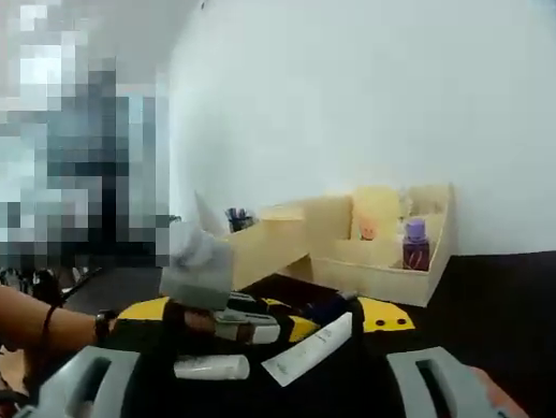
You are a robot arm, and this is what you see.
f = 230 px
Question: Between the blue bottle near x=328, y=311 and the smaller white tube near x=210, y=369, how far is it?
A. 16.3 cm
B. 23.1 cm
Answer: A. 16.3 cm

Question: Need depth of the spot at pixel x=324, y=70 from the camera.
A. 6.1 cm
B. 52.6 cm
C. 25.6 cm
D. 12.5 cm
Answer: B. 52.6 cm

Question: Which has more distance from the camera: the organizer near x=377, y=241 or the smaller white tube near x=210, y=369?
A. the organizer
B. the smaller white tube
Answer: A. the organizer

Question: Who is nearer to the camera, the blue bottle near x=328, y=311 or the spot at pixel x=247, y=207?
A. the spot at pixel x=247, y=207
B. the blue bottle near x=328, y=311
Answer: B. the blue bottle near x=328, y=311

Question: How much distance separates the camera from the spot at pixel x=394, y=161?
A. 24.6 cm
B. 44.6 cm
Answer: B. 44.6 cm

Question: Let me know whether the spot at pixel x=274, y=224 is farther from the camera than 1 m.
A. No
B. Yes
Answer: A. No

